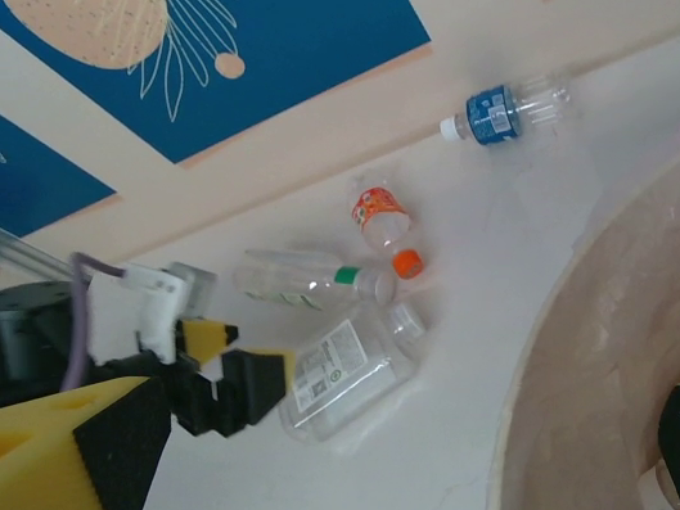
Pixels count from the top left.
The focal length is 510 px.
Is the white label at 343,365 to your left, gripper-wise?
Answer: Yes
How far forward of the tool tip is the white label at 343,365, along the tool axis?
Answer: Around 30.9 centimeters to go.
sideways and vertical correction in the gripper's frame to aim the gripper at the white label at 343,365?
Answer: Shift 6.5 centimeters to the left and 27.3 centimeters down.
